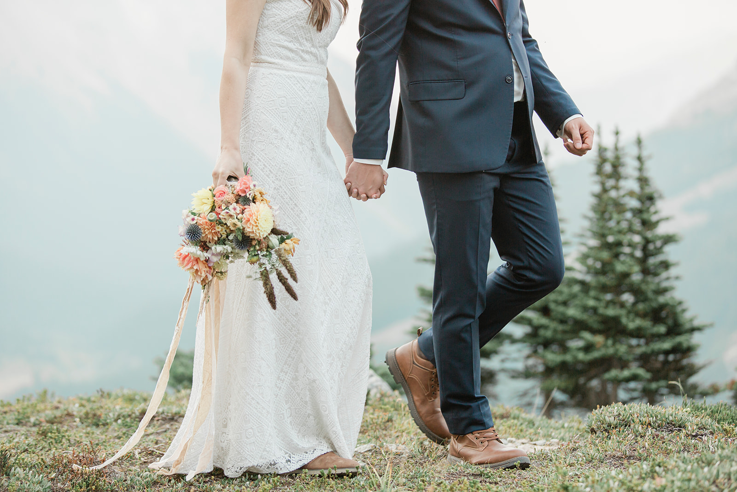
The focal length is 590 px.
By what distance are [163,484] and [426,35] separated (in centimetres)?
213

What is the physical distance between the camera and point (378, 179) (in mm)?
2559

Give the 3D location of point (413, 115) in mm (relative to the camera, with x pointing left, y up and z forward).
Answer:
(-190, 548, 2494)

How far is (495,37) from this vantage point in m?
2.44

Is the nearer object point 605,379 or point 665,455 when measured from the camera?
point 665,455

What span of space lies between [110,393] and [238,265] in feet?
10.1

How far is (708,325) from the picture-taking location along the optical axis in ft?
46.6

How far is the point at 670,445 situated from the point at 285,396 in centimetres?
166

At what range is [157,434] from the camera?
349 centimetres

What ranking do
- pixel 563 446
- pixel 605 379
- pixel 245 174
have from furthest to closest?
1. pixel 605 379
2. pixel 563 446
3. pixel 245 174

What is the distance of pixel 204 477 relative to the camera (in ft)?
8.00

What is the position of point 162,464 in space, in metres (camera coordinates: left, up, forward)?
(0.88, -0.93, 2.53)

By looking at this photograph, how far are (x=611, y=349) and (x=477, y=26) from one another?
45.0 ft

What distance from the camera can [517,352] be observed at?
54.0 ft

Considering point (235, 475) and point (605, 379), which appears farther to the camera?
point (605, 379)

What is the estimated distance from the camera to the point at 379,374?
28.2ft

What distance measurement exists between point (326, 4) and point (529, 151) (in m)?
1.07

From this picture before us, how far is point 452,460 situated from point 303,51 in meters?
1.87

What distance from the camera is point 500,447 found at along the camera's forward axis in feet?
8.14

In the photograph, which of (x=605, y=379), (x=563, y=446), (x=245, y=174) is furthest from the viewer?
(x=605, y=379)

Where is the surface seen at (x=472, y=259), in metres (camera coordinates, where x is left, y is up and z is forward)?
(-0.44, -0.06, 2.48)

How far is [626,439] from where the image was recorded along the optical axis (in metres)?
2.74
